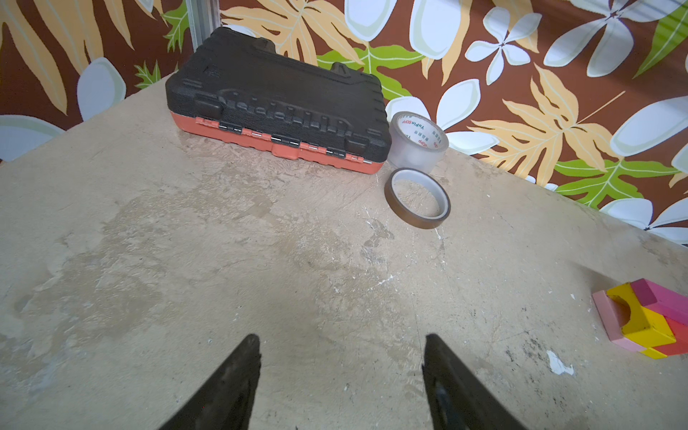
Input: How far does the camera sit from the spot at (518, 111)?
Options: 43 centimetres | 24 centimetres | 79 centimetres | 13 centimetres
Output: 43 centimetres
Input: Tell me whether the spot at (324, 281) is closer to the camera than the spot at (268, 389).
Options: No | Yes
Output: No
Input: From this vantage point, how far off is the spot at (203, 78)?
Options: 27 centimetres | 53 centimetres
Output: 27 centimetres
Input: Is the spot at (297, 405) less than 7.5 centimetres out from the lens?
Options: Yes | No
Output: No
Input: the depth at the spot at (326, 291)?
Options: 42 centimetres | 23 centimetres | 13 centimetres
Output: 23 centimetres
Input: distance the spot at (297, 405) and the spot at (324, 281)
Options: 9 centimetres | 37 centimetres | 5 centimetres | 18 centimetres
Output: 9 centimetres
